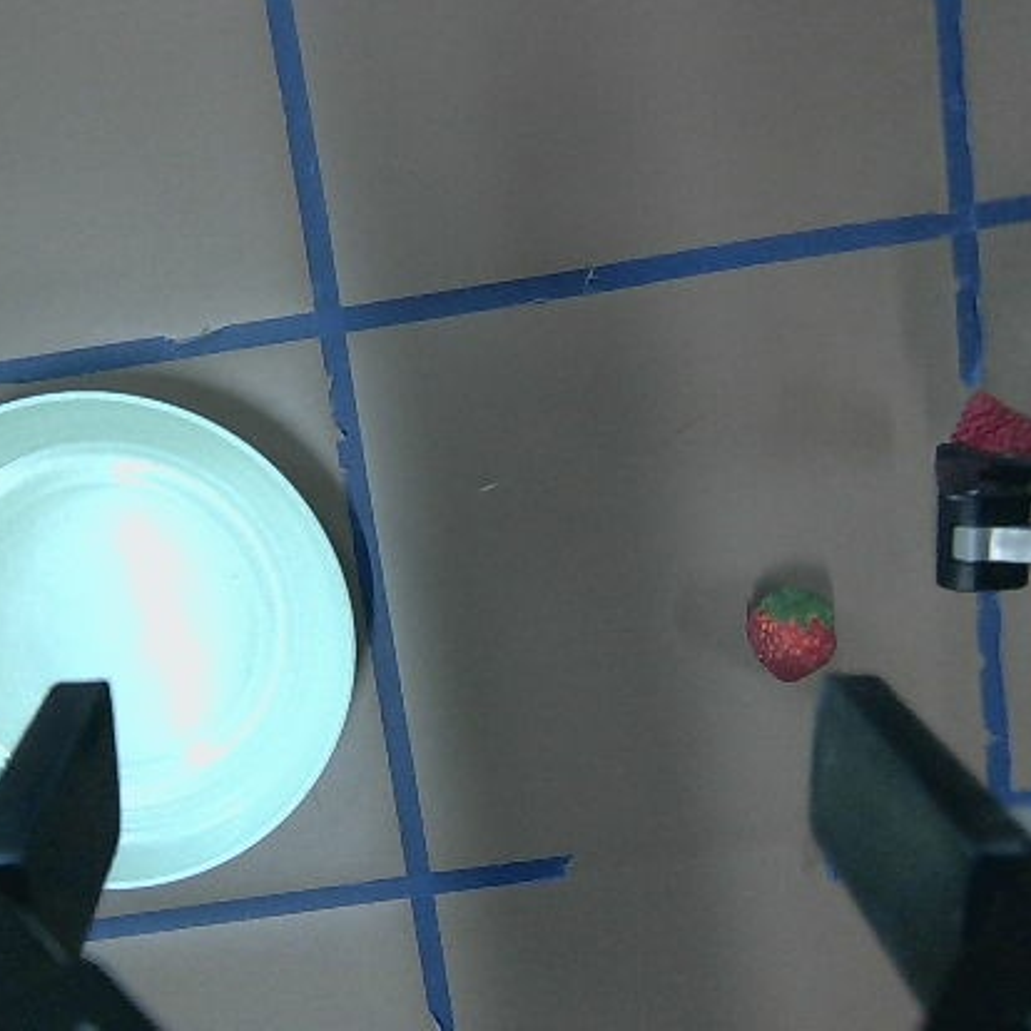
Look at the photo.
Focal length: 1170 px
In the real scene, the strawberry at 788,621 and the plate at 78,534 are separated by 27.3 centimetres, point to point.
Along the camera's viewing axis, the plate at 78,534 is 45.5 centimetres out.
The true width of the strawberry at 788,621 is 3.2 centimetres.
